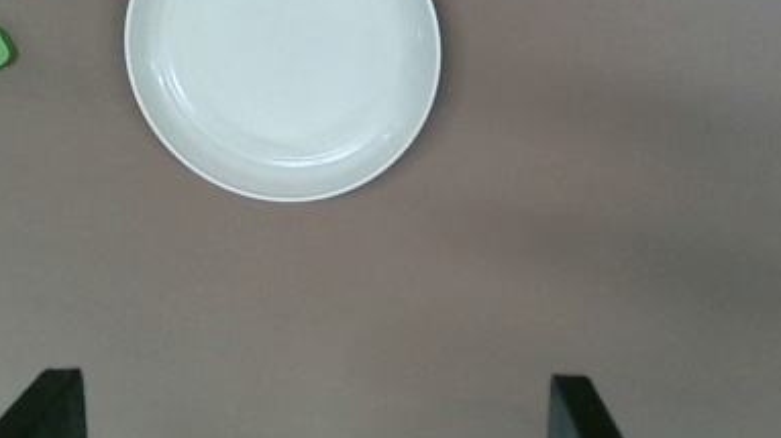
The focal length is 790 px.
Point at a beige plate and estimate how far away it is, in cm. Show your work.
Pixel: (280, 45)
Edges: (125, 47), (441, 47)
Apparent size = 441 - 125 = 316 px
Physical size ≈ 19.9 cm
Depth = focal length · physical size / apparent size = 790 · 19.9 / 316 = 49.7 cm
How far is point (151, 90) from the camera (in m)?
0.52
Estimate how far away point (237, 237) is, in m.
0.56
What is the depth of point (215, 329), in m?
0.58
